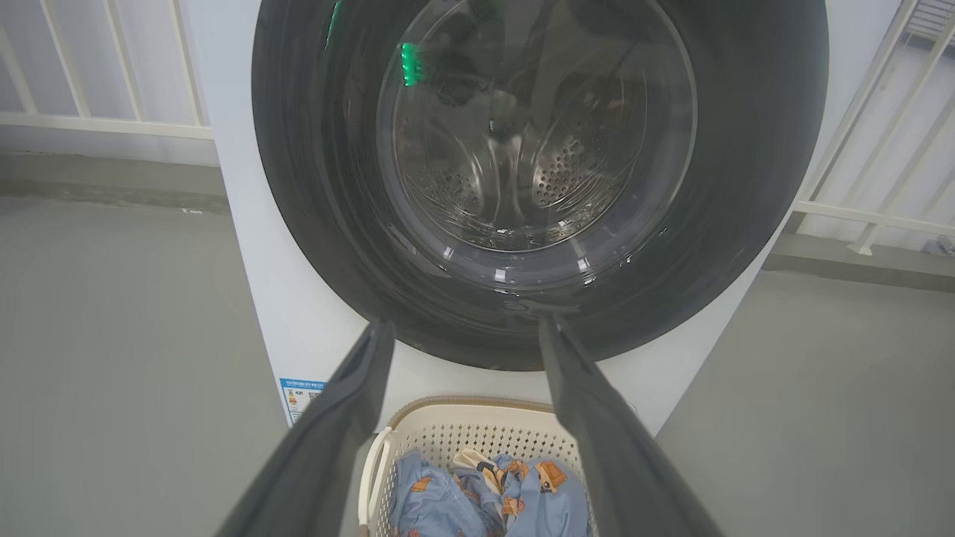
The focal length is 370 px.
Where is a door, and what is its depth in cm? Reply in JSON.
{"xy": [745, 187], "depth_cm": 32.6}
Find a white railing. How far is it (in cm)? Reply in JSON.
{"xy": [112, 123], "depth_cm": 99.0}
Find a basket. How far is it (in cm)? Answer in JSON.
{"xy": [448, 421], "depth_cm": 50.3}
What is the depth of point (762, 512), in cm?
52.5
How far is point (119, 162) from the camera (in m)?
1.116
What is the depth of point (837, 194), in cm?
121.6
